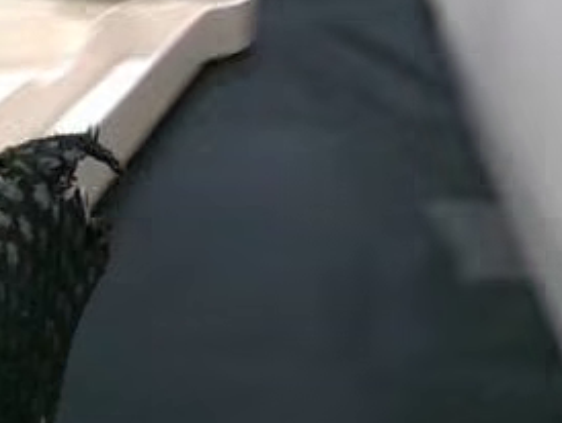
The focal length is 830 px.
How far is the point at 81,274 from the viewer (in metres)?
0.092

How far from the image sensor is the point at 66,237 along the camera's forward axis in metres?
0.088

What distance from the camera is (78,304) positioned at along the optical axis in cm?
9.3

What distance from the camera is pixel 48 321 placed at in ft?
0.265
